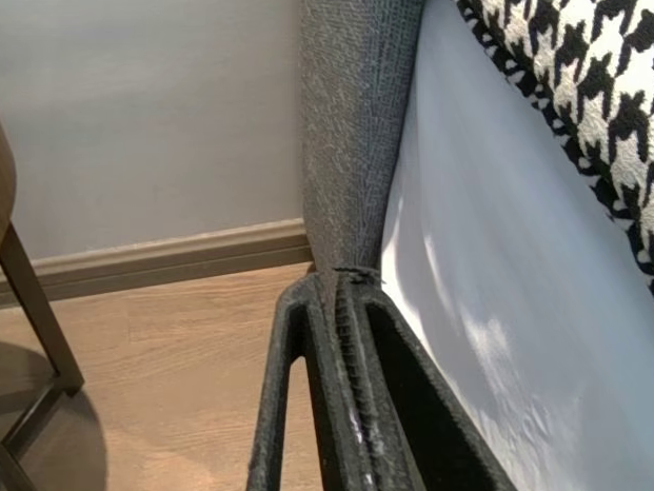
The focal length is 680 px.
Is the point at (x=68, y=388) less than 60 cm away from where the picture was taken?
[1] Yes
[2] No
2
Along the viewing direction, how far away is the wooden floor at (x=162, y=368)?
[1] 159.5 cm
[2] 98.4 cm
2
Let me know the depth of the bed at (x=541, y=389).
[1] 17.8 cm
[2] 8.5 cm
[3] 37.1 cm
3
Which of the two, the point at (x=419, y=165) or the point at (x=114, y=345), is further from the camera?
[1] the point at (x=419, y=165)
[2] the point at (x=114, y=345)
2
